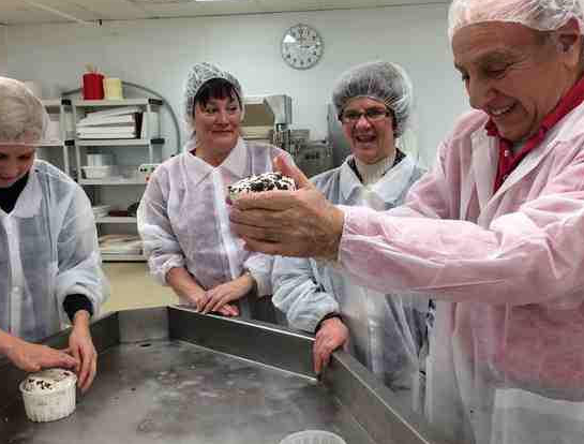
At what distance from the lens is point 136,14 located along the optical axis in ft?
17.9

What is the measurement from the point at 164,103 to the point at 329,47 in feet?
5.72

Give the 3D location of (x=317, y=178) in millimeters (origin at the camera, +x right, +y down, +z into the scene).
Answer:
(87, -146, 1904)

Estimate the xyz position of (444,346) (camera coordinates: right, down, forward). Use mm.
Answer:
(321, 263, 1187)

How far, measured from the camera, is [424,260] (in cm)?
86

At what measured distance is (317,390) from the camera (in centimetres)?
138

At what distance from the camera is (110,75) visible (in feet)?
19.0

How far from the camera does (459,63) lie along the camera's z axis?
1.05 m

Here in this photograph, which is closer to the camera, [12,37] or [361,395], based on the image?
[361,395]

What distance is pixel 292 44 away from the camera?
18.1 feet

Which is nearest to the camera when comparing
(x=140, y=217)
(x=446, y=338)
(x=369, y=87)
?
(x=446, y=338)

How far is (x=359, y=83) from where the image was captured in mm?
1820

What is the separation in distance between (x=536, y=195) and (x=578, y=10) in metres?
0.35

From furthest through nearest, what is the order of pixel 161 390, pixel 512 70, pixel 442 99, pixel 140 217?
1. pixel 442 99
2. pixel 140 217
3. pixel 161 390
4. pixel 512 70

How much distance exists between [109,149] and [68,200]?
427 centimetres

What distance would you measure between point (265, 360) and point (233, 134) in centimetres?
87

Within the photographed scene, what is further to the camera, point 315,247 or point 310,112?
point 310,112

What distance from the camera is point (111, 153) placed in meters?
5.80

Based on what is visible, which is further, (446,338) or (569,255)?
(446,338)

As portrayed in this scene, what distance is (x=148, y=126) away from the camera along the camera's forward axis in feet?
17.7

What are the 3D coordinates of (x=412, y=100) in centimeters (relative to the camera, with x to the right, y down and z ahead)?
(40, -40, 189)

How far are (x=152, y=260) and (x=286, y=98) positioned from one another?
321 centimetres

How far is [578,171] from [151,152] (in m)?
4.97
